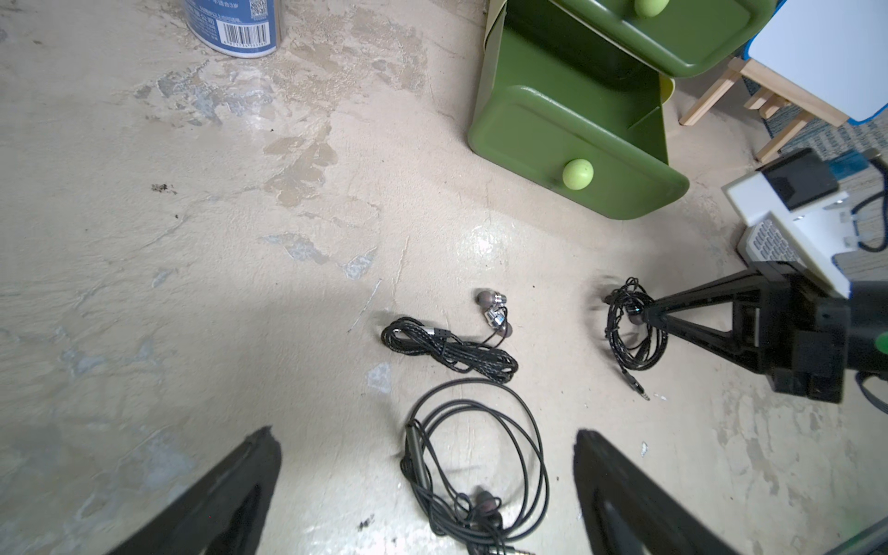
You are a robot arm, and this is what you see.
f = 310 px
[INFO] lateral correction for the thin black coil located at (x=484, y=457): Right
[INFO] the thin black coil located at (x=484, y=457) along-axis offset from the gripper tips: 2.6 inches
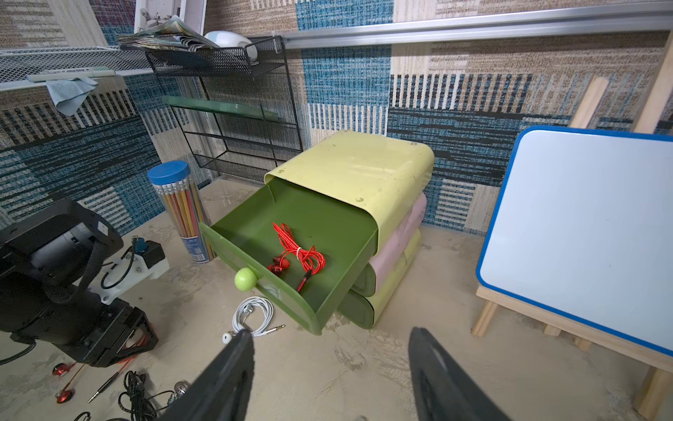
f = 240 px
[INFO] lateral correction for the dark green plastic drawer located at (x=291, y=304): Left
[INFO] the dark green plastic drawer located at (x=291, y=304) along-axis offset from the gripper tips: 4.2 inches
